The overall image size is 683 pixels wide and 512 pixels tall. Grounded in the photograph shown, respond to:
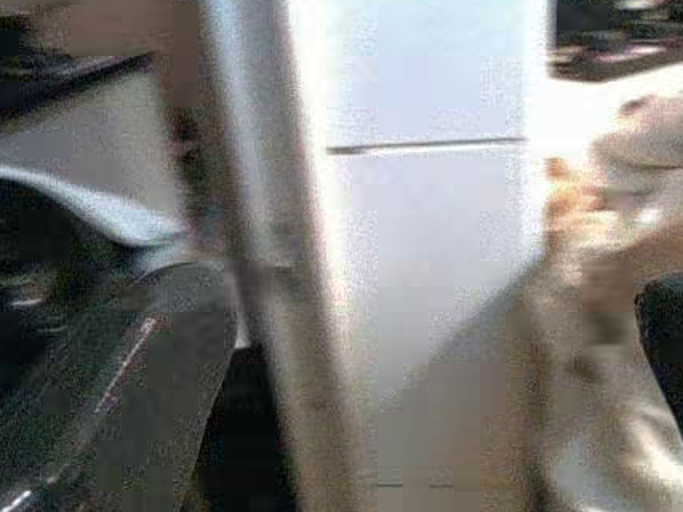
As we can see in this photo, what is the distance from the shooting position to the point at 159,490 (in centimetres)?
7.7

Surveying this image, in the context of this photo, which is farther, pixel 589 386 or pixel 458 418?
pixel 458 418

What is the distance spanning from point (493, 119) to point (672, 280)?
0.291 m

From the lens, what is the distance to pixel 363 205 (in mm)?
399

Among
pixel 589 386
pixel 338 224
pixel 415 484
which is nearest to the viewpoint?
pixel 589 386

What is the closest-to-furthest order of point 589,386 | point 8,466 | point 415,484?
1. point 8,466
2. point 589,386
3. point 415,484

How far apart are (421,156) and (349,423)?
0.207 m

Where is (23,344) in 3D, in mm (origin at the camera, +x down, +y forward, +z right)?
(38, 285, -135)

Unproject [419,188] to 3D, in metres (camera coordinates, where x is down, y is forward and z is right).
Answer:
(-0.041, 0.390, 0.048)

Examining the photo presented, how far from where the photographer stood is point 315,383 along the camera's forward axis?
45.6cm

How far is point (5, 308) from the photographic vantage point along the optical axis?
0.298 meters

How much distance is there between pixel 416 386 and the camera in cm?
45.5

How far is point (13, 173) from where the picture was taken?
32.0 centimetres

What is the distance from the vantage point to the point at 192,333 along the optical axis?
0.085 m

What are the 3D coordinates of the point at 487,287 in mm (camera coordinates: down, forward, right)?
(20, 415, 94)

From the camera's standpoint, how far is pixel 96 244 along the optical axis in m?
0.313

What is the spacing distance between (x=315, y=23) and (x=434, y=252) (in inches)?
6.13

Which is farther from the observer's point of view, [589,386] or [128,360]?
[589,386]

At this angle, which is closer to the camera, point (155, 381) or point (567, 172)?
point (155, 381)

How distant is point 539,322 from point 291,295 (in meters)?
0.155

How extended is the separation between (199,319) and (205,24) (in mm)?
305

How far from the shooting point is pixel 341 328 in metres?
0.439

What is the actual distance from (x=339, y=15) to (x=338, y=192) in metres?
0.104
